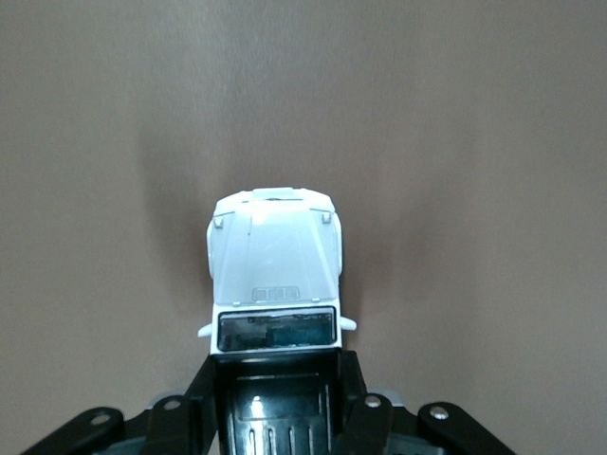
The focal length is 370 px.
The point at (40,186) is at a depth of 15.2 cm.
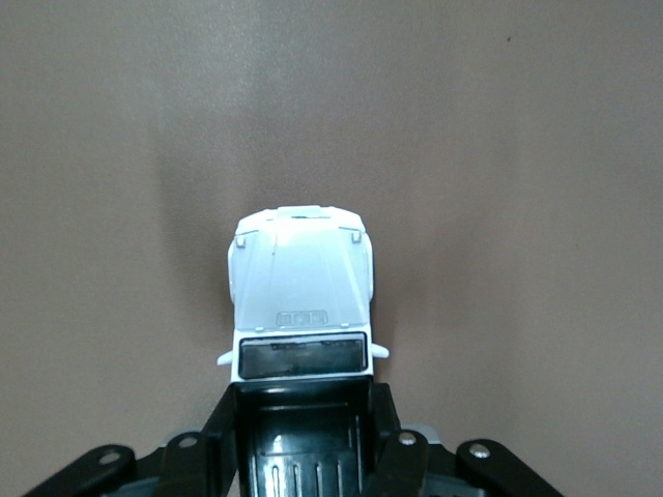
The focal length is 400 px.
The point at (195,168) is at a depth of 15.8 cm.
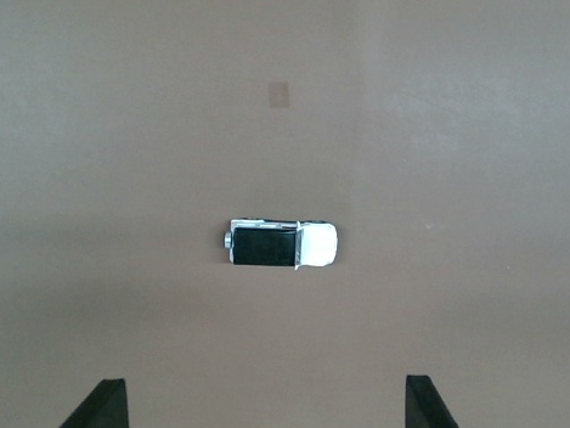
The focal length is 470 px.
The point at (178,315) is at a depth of 58.6 cm.
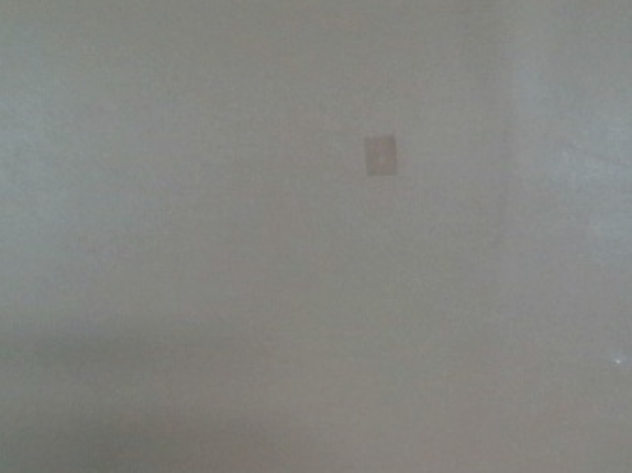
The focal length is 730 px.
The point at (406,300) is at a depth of 56.0 cm.
